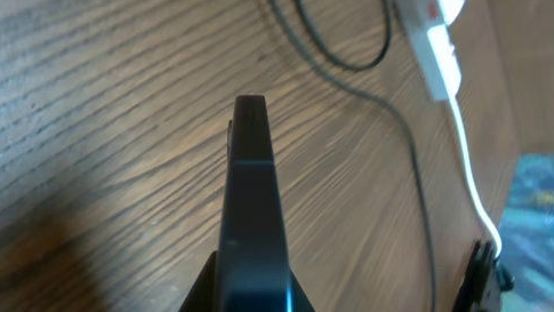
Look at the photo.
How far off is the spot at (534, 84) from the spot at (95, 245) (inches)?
35.5 in.
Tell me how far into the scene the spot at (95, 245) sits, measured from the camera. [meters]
0.169 m.
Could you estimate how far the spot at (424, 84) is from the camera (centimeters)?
47.7 cm.
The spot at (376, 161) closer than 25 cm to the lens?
No.
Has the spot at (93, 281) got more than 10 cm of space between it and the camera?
Yes.
